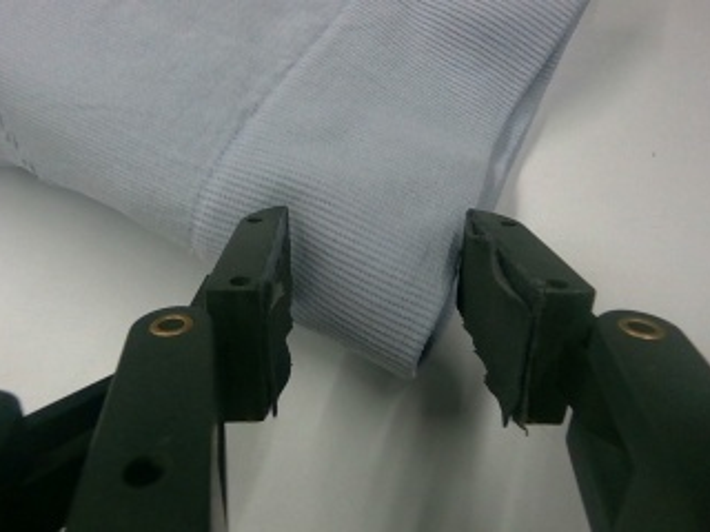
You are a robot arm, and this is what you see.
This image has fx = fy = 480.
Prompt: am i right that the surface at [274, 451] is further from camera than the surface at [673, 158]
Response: no

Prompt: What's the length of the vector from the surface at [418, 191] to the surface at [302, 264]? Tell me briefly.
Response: roughly 0.031 m

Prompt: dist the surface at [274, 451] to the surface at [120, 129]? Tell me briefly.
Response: Around 0.091 m, point to point.

